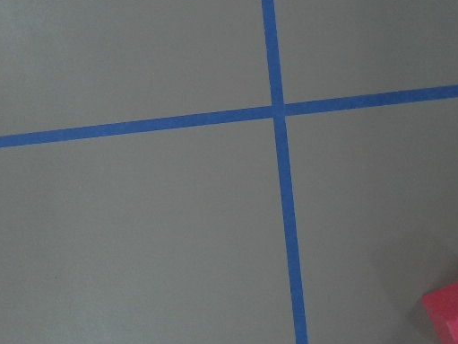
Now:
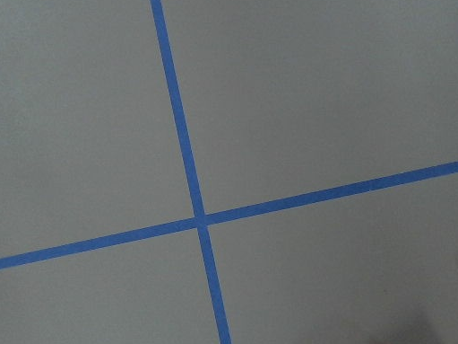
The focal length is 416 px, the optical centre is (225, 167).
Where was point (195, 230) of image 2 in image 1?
[271, 120]
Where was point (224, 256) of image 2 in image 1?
[301, 152]
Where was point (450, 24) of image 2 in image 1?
out of view
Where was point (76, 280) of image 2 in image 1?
[134, 162]
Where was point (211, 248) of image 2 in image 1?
[287, 142]
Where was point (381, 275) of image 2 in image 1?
out of view
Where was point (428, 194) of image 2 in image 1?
out of view
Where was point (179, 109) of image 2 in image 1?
out of view
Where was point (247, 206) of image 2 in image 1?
[334, 98]
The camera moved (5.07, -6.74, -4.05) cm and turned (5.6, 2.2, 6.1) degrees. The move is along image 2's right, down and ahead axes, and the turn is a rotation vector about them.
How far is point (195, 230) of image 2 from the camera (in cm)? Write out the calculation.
In image 1: (271, 120)
Lens distortion: small
Corrected for the turn = (271, 120) rotated by (-5.6, -2.2, -6.1) degrees = (252, 157)
Parallax in y = 157 - 230 = -73 px
Pixels from centre = 157 - 167 = -10 px
Depth = (focal length · move down - pixels from centre · move ahead) / parallax = (416 · (-6.74) - (-10) · (-4.05)) / (-73) = (-2803.84 - 40.5) / (-73) = -2844.34 / (-73) = 39.0 cm
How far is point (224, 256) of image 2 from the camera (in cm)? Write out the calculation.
In image 1: (301, 152)
Lens distortion: small
Corrected for the turn = (301, 152) rotated by (-5.6, -2.2, -6.1) degrees = (285, 185)
Parallax in y = 185 - 256 = -71 px
Pixels from centre = 185 - 167 = 18 px
Depth = (focal length · move down - pixels from centre · move ahead) / parallax = (416 · (-6.74) - 18 · (-4.05)) / (-71) = (-2803.84 - (-72.9)) / (-71) = -2730.94 / (-71) = 38.5 cm
